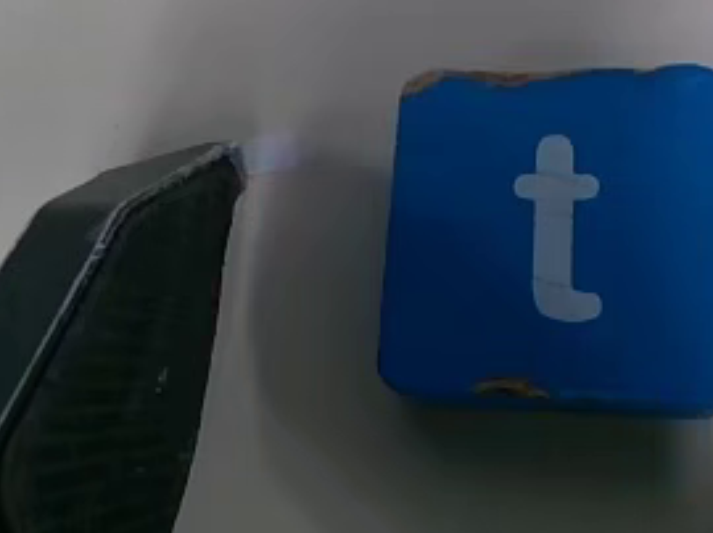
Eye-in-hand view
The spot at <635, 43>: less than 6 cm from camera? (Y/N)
N
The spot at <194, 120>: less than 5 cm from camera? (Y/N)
N
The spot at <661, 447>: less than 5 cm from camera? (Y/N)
N
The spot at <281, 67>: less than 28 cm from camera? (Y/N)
Y
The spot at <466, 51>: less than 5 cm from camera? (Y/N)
N
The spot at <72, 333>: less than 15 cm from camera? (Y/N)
Y
